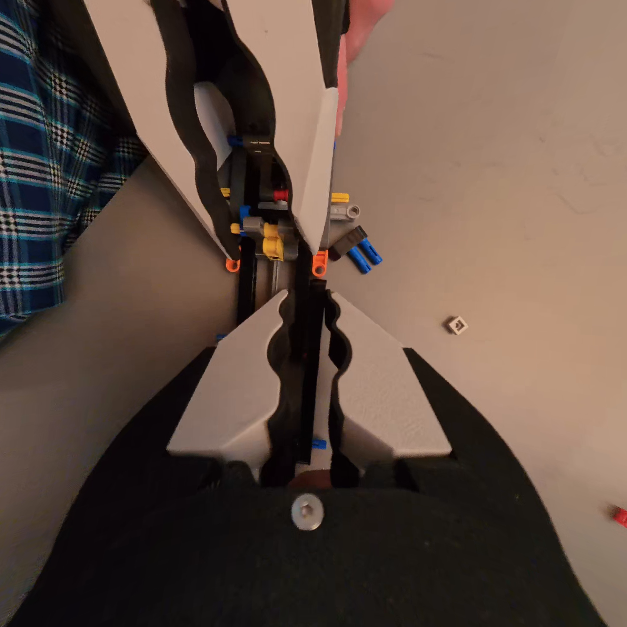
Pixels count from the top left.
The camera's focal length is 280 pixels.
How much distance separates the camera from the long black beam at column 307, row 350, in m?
Somewhere near 0.156 metres.
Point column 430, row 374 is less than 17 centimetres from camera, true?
yep
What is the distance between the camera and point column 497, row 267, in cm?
16.3 centimetres.
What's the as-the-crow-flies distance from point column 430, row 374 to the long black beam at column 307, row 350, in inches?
They're about 3.2 inches apart.
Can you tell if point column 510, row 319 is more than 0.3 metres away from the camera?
nope
